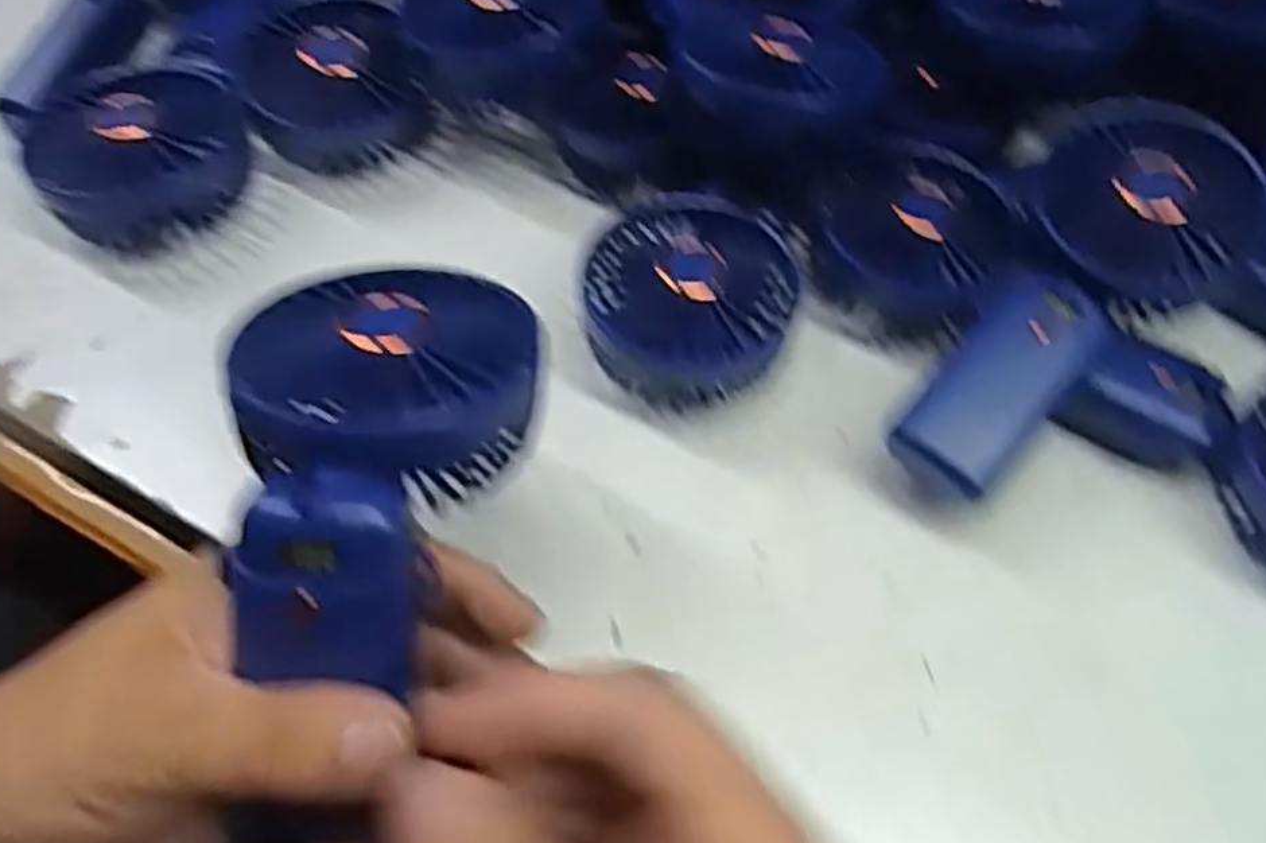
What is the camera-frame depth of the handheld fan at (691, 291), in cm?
38.2
